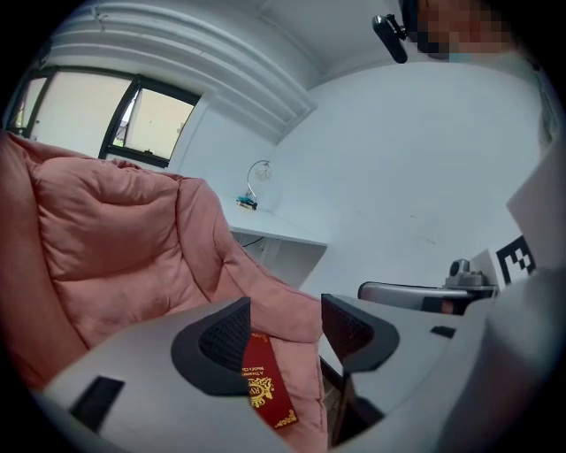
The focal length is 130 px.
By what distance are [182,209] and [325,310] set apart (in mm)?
453

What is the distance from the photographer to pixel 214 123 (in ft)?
3.501

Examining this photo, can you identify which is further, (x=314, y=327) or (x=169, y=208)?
(x=314, y=327)

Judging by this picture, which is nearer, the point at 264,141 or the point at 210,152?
the point at 210,152

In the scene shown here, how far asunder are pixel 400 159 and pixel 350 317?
862 millimetres

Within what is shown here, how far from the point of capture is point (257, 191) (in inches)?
63.18

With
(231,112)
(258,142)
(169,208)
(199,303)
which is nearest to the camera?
(169,208)

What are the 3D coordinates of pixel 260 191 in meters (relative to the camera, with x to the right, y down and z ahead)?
(-0.302, -0.448, 1.551)

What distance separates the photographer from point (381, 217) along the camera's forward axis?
23.32 inches

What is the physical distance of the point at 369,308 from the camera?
0.069 meters

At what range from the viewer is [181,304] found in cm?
27.6

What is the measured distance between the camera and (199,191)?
0.399 metres

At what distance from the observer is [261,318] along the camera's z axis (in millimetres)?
356

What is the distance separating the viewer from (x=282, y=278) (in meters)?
1.016

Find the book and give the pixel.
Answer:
[263,389]

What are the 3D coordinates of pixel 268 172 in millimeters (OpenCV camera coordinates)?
(-130, -424, 961)

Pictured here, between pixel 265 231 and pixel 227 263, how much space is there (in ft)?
0.586

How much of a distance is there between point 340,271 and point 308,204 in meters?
0.517
